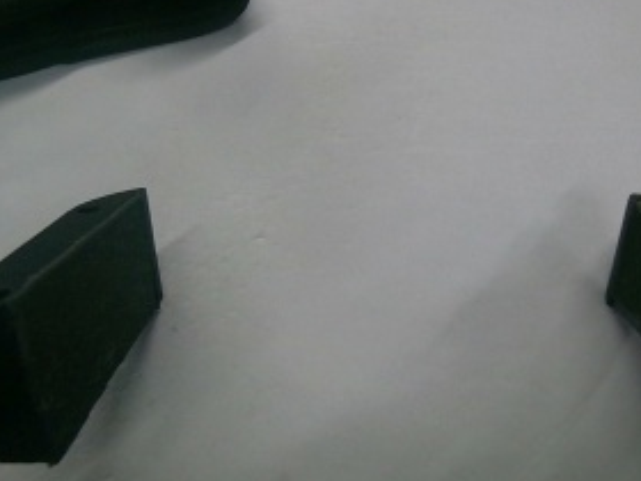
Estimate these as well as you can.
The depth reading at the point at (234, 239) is 10 centimetres.
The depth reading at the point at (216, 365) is 9 centimetres.
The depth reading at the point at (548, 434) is 9 centimetres.
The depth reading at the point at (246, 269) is 10 centimetres.
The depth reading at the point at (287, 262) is 10 centimetres.
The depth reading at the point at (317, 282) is 10 centimetres.
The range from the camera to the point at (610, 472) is 8 centimetres.
